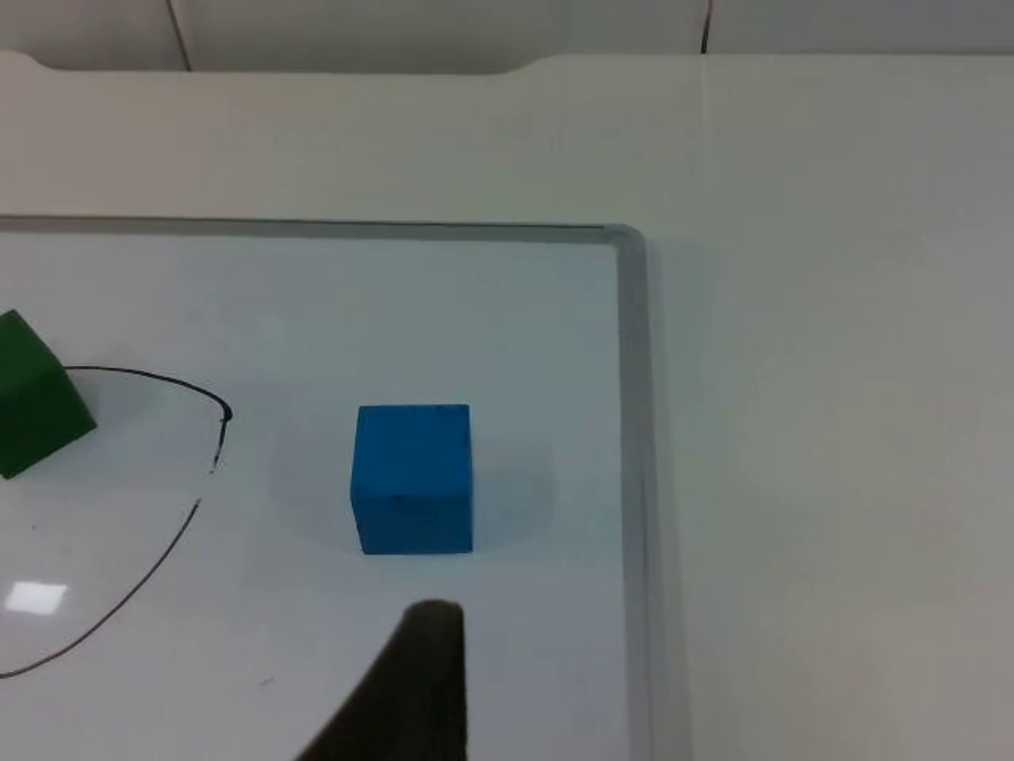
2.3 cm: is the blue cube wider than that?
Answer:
Yes
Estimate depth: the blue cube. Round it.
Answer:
39 cm
